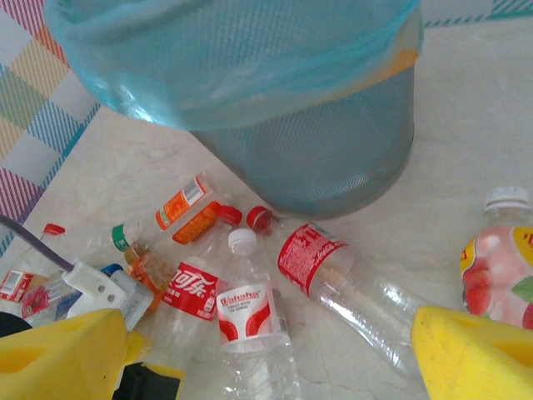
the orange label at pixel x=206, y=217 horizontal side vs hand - Left.
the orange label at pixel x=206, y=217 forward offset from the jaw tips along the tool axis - 28.7 centimeters.
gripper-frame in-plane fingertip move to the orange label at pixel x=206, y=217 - 7.3 centimeters left and 12.4 centimeters down.
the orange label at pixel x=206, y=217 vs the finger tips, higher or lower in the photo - Higher.
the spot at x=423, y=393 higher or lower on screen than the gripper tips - Lower.
